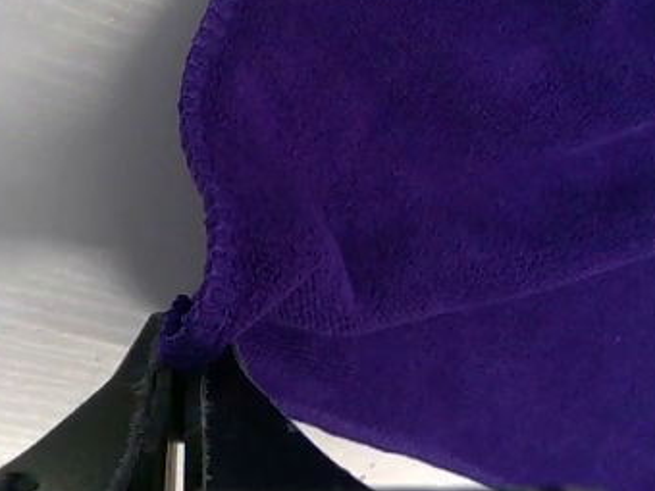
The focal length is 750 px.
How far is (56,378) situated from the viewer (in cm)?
17.7

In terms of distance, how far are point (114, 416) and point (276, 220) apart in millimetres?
81

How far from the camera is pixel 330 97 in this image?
0.539ft

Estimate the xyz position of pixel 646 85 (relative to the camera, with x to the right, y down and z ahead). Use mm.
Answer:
(76, -39, 187)

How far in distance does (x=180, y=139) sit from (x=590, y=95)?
3.85 inches

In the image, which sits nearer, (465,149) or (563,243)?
(465,149)

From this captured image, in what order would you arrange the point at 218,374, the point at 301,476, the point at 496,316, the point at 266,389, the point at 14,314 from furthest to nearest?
the point at 496,316, the point at 266,389, the point at 14,314, the point at 218,374, the point at 301,476

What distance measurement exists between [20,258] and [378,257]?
84 mm

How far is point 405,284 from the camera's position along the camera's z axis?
7.46 inches

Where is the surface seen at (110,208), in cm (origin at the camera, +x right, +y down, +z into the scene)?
(-4.7, -0.8, 15.9)

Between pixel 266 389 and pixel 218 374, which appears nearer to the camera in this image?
pixel 218 374

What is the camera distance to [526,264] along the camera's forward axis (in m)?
0.201

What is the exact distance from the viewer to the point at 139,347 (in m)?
0.119

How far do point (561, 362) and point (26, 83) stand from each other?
182mm

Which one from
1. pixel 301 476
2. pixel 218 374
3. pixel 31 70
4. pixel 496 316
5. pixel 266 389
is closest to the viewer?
pixel 301 476

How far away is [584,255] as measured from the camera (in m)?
0.207

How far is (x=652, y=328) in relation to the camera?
25.5 centimetres

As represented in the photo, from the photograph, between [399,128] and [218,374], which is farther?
[399,128]

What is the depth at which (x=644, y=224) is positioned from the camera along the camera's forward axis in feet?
0.684

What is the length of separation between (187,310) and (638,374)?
0.592ft

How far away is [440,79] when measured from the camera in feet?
0.558

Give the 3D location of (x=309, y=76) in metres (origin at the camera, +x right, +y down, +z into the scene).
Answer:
(-0.004, -0.036, 0.159)

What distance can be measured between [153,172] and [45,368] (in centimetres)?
5.7
